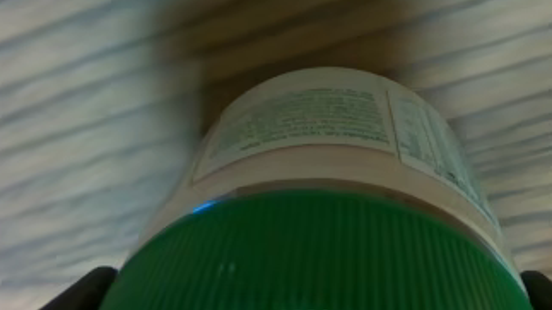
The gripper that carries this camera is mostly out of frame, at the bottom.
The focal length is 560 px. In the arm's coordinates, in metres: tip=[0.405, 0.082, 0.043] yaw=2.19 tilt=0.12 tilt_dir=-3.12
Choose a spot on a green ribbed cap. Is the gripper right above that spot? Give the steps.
Green ribbed cap: at (308, 295)
Where the gripper would land: (312, 171)
Error right in the image: about -0.003 m
Error up in the image: about 0.025 m (measured in the arm's xy plane; from this camera angle, the point appears below the landing spot)
Image right, in the arm's axes = (cos(yaw), sin(yaw)) = (cos(2.19), sin(2.19)) = (-0.580, 0.814)
Image up, in the arm's axes = (-sin(yaw), cos(yaw)) = (-0.814, -0.580)
Move = error right * image right + error up * image up = -0.003 * (-0.580, 0.814) + 0.025 * (-0.814, -0.580) = (-0.019, -0.017) m
New position = tip + move = (0.405, 0.082) + (-0.019, -0.017) = (0.386, 0.065) m
Length of the move = sqrt((-0.019)^2 + (-0.017)^2) = 0.025 m
Lined up (within 0.02 m)? 0.025 >= 0.02, so no
